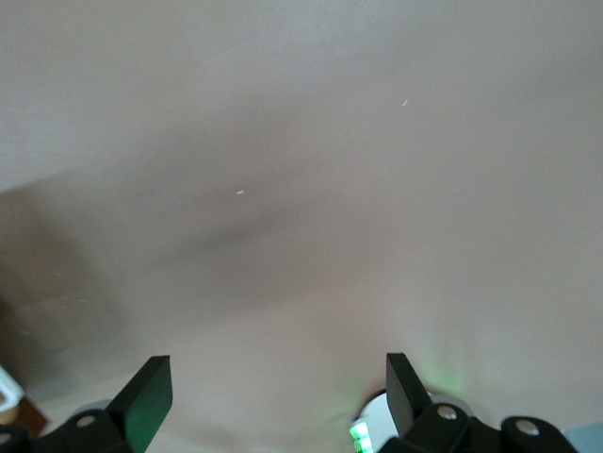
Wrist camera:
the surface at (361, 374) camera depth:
66 cm.
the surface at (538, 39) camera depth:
43 cm.
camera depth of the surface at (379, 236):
54 cm.
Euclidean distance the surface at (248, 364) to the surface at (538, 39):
63 cm.
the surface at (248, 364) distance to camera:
64 cm.
